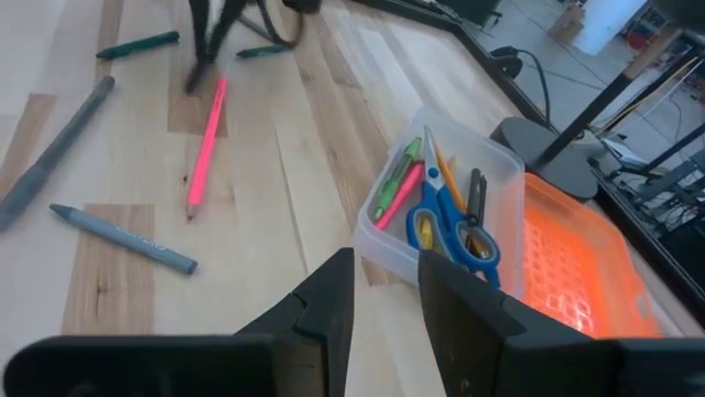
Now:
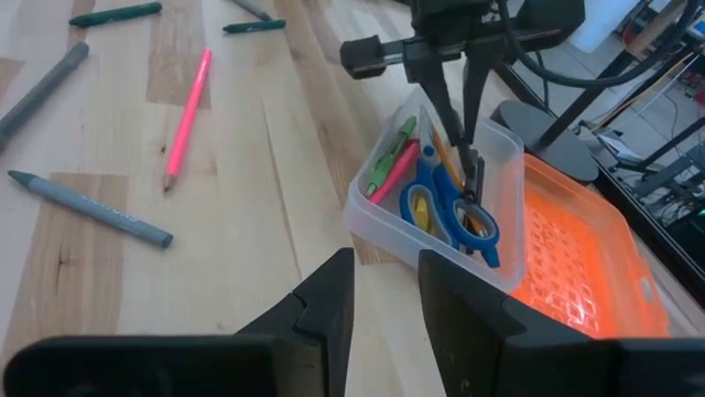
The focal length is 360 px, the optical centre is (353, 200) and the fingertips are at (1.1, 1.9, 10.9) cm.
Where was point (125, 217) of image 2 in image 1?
[155, 246]
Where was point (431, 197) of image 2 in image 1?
[435, 220]
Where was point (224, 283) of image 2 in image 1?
[244, 307]
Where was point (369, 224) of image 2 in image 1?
[378, 249]
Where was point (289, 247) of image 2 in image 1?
[303, 272]
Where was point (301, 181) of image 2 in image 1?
[313, 207]
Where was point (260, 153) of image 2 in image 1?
[274, 180]
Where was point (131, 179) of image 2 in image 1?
[157, 208]
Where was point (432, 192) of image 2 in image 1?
[436, 215]
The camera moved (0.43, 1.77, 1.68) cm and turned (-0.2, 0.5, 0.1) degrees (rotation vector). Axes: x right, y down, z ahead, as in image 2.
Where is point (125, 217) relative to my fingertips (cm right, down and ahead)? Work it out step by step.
In image 1: (155, 246)
Lens distortion: small
With the camera's turn undone = (155, 246) rotated by (0.2, -0.5, -0.1) degrees = (151, 245)
Shift in y = 245 - 217 = 28 px
Pixels from centre = 245 - 200 = 45 px
Depth = (focal length * move down - pixels from centre * move ahead) / shift = (360 * 1.77 - 45 * 1.68) / 28 = (637.2 - 75.6) / 28 = 561.6 / 28 = 20.1 cm
Right of the camera = (x - centre x) * depth / focal length = (125 - 353) * 20.1 / 360 = -12.7 cm
Down from the camera = (y - centre y) * depth / focal length = (217 - 200) * 20.1 / 360 = 0.9 cm
Offset = (right, down, depth) - fingertips = (-12.7, 0.9, 20.1) - (1.1, 1.9, 10.9) = (-13.8, -1.0, 9.2) cm
Would closing now pinch that exact spot? no
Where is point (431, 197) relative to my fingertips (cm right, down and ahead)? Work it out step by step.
In image 1: (435, 220)
Lens distortion: small
With the camera's turn undone = (435, 220) rotated by (0.2, -0.5, -0.1) degrees = (432, 219)
Shift in y = 219 - 197 = 22 px
Pixels from centre = 219 - 200 = 19 px
Depth = (focal length * move down - pixels from centre * move ahead) / shift = (360 * 1.77 - 19 * 1.68) / 22 = (637.2 - 31.92) / 22 = 605.28 / 22 = 27.5 cm
Right of the camera = (x - centre x) * depth / focal length = (431 - 353) * 27.5 / 360 = 6.0 cm
Down from the camera = (y - centre y) * depth / focal length = (197 - 200) * 27.5 / 360 = -0.2 cm
Offset = (right, down, depth) - fingertips = (6.0, -0.2, 27.5) - (1.1, 1.9, 10.9) = (4.9, -2.1, 16.6) cm
Would closing now pinch that exact spot? no
